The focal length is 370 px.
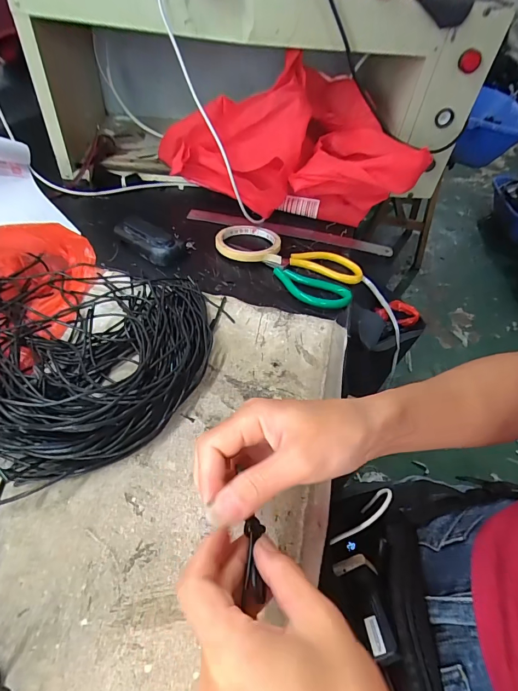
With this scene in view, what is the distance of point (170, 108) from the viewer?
81.1 cm

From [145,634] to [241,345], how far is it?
24.2cm

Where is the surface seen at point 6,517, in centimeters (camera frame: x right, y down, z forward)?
(-17.4, 11.9, 25.7)

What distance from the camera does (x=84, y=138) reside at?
0.716 meters

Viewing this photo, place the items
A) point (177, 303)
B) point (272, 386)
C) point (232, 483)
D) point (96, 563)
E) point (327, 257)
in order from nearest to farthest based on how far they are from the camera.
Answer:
point (232, 483)
point (96, 563)
point (272, 386)
point (177, 303)
point (327, 257)

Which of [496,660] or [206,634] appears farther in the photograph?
[496,660]

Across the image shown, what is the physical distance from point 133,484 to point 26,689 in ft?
0.387

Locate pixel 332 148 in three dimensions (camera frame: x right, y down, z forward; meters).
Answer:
(0.113, -0.303, 0.572)

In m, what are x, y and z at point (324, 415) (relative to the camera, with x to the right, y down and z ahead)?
(0.039, 0.041, 0.219)

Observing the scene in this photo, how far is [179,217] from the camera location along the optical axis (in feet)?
1.992

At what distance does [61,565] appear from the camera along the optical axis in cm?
24.2

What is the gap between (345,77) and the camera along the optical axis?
0.616 meters

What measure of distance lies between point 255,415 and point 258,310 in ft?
0.702

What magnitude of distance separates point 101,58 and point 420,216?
4.727 ft

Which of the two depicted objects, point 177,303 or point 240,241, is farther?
point 240,241

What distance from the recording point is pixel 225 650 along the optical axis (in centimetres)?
14.7

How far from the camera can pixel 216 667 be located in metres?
0.145

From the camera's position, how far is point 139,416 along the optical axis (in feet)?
0.979

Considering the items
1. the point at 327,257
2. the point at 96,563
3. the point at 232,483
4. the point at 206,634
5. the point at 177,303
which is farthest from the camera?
the point at 327,257

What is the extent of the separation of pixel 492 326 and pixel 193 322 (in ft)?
5.072

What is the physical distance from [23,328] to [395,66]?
26.45 inches

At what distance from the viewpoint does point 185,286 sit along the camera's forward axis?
0.422 m
